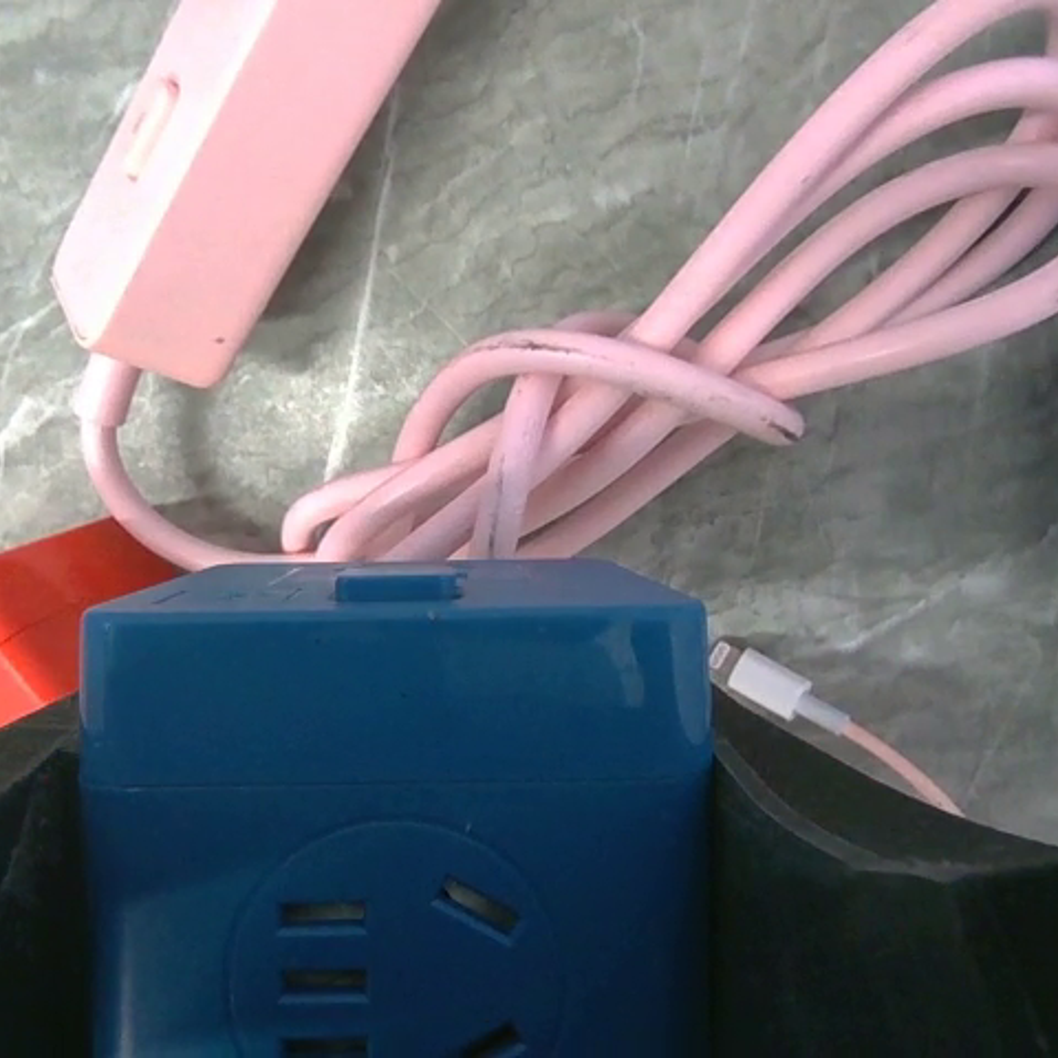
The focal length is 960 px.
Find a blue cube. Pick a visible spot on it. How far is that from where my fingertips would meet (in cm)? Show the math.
Where the fingertips would meet: pixel (416, 645), depth ≈ 14.9 cm
Blue cube: pixel (393, 759), depth ≈ 8.7 cm
Forward = object depth − fingertip depth = 8.7 − 14.9 = -6.2 cm
Right of the fingertips ≈ 0.0 cm
Down from the fingertips ≈ 0.3 cm
Straight-line distance = √(forward² + right² + down²) = √((-6.2)² + 0.0² + 0.3²) = 6.2 cm
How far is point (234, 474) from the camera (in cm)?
21.7
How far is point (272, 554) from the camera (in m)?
0.22
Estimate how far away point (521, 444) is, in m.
0.15
